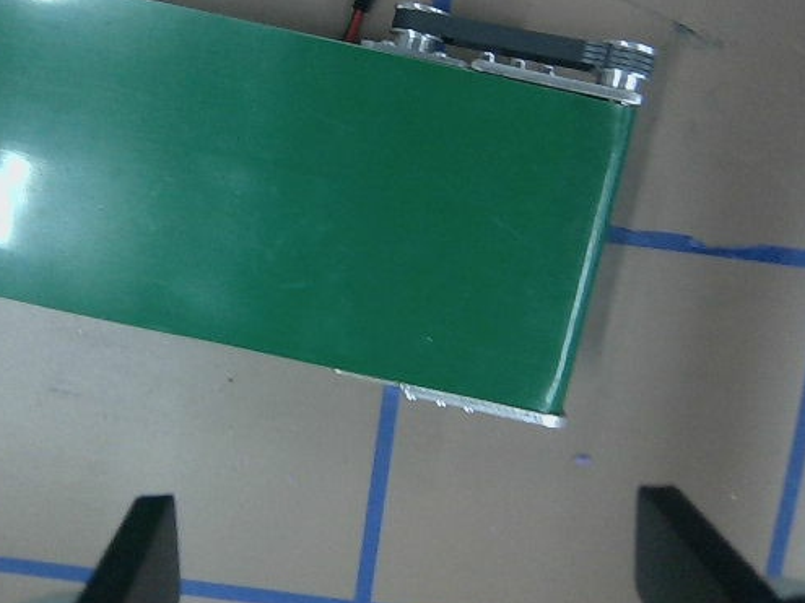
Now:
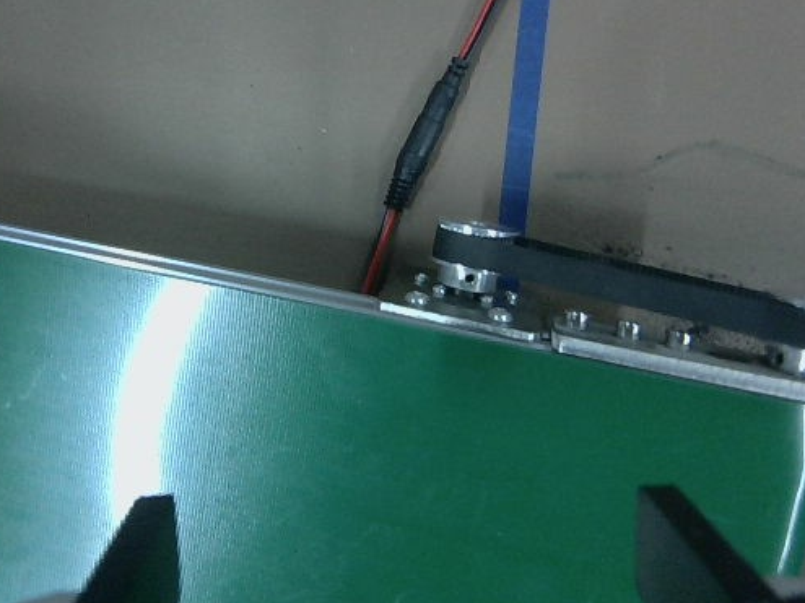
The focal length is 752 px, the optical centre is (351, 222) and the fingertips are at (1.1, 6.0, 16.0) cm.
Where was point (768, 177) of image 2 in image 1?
out of view
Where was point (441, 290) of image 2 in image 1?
[399, 44]
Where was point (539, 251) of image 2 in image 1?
[463, 18]
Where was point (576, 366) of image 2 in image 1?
[486, 80]
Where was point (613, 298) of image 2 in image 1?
[509, 45]
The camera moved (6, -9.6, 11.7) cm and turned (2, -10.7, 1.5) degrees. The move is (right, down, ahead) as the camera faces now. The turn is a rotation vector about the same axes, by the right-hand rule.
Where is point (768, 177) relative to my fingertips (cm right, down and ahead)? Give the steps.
Match in image 1: out of view, so can't triangulate
Depth ≈ 26.3 cm
Right of the camera = (x - centre x) × depth / focal length = (768 - 351) × 26.3 / 752 = 14.6 cm
Down from the camera = (y - centre y) × depth / focal length = (177 - 222) × 26.3 / 752 = -1.6 cm
Offset = (right, down, depth) - fingertips = (14.6, -1.6, 26.3) - (1.1, 6.0, 16.0) = (13.5, -7.6, 10.3) cm
If I closed now, would that point be between the fingertips? no
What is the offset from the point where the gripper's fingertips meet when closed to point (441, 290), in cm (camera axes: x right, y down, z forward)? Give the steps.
Match in image 1: (399, 44)
Lens distortion: small
Corrected for the turn = (399, 44) rotated by (-2, 10.7, -1.5) degrees = (538, 64)
Shift in y = 64 - 290 = -226 px
Pixels from centre = 64 - 222 = -158 px
Depth = (focal length × move down - pixels from centre × move ahead) / shift = (752 × (-9.6) - (-158) × 11.7) / (-226) = (-7219.2 - (-1848.6)) / (-226) = -5370.6 / (-226) = 23.8 cm
Right of the camera = (x - centre x) × depth / focal length = (441 - 351) × 23.8 / 752 = 2.8 cm
Down from the camera = (y - centre y) × depth / focal length = (290 - 222) × 23.8 / 752 = 2.2 cm
Offset = (right, down, depth) - fingertips = (2.8, 2.2, 23.8) - (1.1, 6.0, 16.0) = (1.7, -3.8, 7.8) cm
If I closed now, would that point be between the fingertips? no
